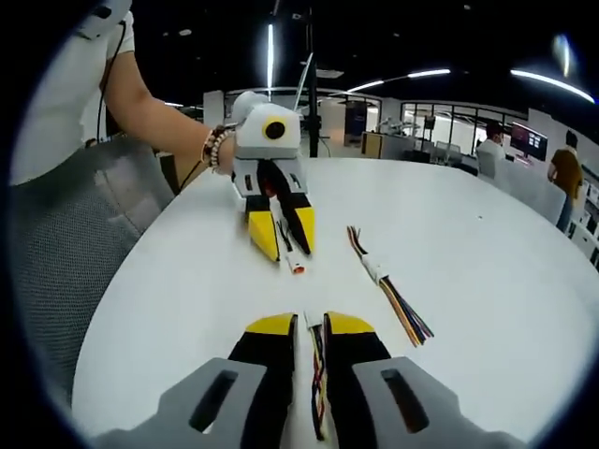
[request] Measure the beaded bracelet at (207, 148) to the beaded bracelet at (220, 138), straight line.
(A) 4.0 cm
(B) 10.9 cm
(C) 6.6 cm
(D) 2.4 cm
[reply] D
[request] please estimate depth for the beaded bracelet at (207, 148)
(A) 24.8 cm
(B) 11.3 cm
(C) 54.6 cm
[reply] A
